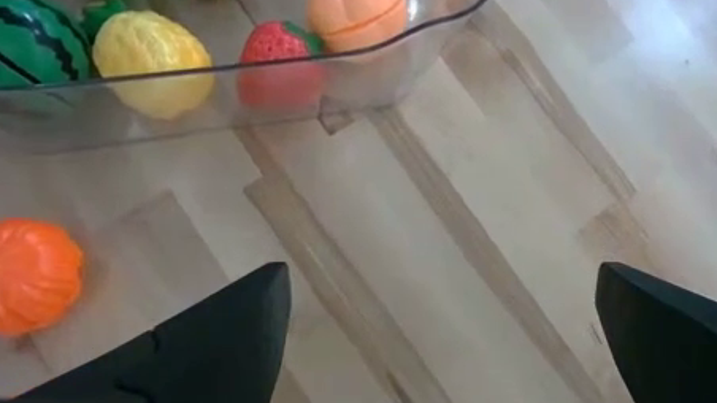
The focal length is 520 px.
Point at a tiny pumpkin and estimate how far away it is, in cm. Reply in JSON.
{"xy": [11, 272], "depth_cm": 21.5}
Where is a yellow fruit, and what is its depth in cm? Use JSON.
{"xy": [146, 45], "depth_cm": 23.7}
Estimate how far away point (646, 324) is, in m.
0.089
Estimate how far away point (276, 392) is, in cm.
25.7
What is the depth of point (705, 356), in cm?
7.6
